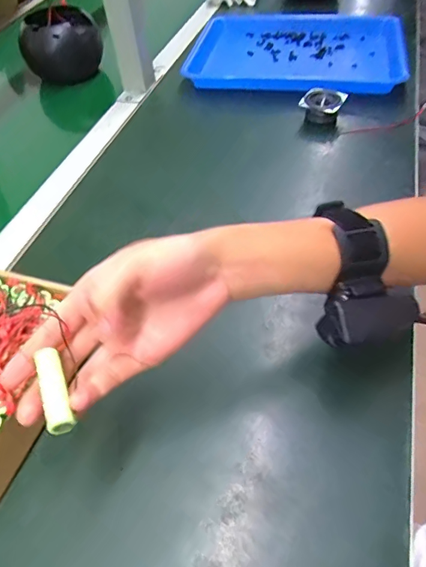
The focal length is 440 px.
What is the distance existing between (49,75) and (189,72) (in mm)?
242

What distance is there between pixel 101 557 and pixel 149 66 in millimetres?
649

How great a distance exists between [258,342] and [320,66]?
1.732ft

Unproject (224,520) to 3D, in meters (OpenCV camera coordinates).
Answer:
(0.008, 0.159, 0.291)

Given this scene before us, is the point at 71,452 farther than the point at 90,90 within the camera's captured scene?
No

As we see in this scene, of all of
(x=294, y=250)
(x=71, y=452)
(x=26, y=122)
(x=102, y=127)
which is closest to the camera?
(x=294, y=250)

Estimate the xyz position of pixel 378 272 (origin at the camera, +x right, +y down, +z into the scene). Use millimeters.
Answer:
(117, -8, 307)

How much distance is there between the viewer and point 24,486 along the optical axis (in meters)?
0.311

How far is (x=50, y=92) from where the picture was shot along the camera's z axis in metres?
0.742

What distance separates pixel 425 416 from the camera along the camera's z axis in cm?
104.1

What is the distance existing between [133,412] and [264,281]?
150 millimetres

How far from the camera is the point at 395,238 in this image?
1.013 feet

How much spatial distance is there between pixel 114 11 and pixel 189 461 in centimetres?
58.5

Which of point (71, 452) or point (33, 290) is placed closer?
point (71, 452)

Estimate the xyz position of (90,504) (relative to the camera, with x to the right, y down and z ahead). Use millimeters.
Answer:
(-88, 159, 314)

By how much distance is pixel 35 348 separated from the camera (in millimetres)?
265

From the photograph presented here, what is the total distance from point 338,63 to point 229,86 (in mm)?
193

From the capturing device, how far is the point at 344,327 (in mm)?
287

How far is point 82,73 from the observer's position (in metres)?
0.733

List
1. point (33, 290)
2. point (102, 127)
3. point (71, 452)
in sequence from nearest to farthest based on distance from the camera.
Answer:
point (71, 452) < point (33, 290) < point (102, 127)

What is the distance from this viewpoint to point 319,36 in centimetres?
74.9

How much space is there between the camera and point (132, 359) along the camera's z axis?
0.272 metres

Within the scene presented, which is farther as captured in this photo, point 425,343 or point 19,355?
point 425,343
